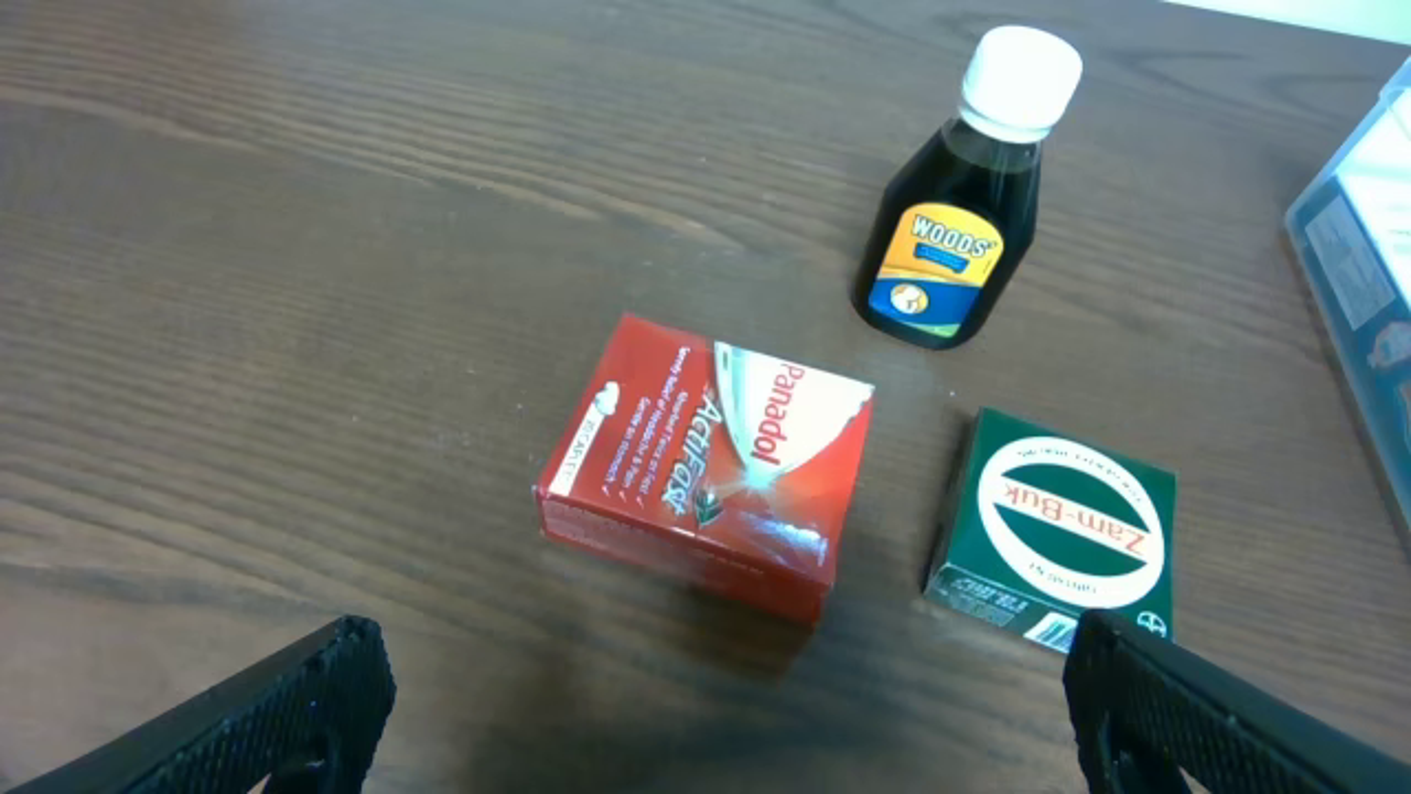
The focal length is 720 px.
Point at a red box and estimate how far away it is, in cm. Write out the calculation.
Position in the image: (697, 477)
Endpoints: (576, 417), (845, 507)
Size in pixels = sqrt((845 - 576)**2 + (507 - 417)**2) = 284 px
Actual size ~ 8.3 cm
Distance = focal length * actual size / size in pixels = 720 * 8.3 / 284 = 21.0 cm
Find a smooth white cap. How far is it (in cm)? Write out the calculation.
Position in the image: (1026, 65)
Endpoints: (971, 64), (1065, 104)
Size in pixels = sqrt((1065 - 971)**2 + (104 - 64)**2) = 102 px
Actual size ~ 2.9 cm
Distance = focal length * actual size / size in pixels = 720 * 2.9 / 102 = 20.5 cm
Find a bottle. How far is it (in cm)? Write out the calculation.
Position in the image: (953, 228)
Endpoints: (908, 163), (1035, 206)
Size in pixels = sqrt((1035 - 908)**2 + (206 - 163)**2) = 134 px
Actual size ~ 4.4 cm
Distance = focal length * actual size / size in pixels = 720 * 4.4 / 134 = 23.6 cm
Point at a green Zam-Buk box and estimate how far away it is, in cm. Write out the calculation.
Position in the image: (1054, 548)
Endpoints: (949, 503), (1171, 582)
Size in pixels = sqrt((1171 - 949)**2 + (582 - 503)**2) = 236 px
Actual size ~ 6.5 cm
Distance = focal length * actual size / size in pixels = 720 * 6.5 / 236 = 19.8 cm
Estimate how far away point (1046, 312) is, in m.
0.301
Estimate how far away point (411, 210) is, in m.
0.304
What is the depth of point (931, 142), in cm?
23.4
